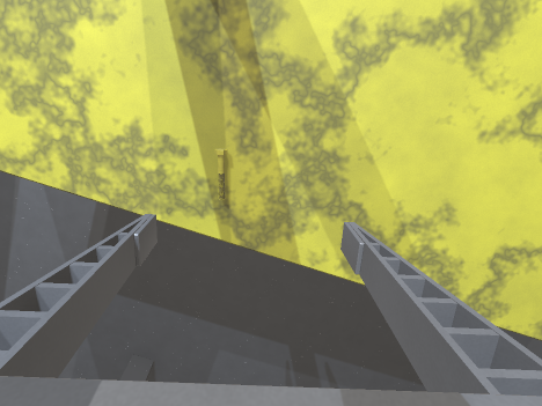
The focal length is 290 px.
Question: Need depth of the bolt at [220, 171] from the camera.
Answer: Around 9.5 inches.

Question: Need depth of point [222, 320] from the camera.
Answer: Around 48.2 inches.

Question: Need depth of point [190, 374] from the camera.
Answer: Around 51.5 inches.

